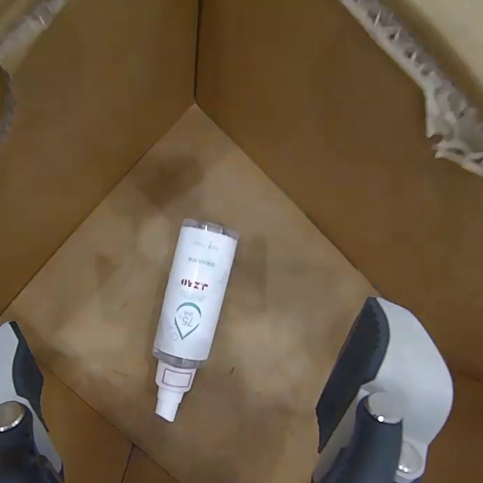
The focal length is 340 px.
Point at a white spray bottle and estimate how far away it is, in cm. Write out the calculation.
Location: (195, 290)
Edge pixels: (164, 419), (211, 223)
Size in the image = √((211 - 164)² + (419 - 223)²) = 202 px
Real size ≈ 13.7 cm
Distance from the camera = focal length · real size / size in the image = 340 · 13.7 / 202 = 23.1 cm
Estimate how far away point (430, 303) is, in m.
0.211
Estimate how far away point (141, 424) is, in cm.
26.5
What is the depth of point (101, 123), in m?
0.167
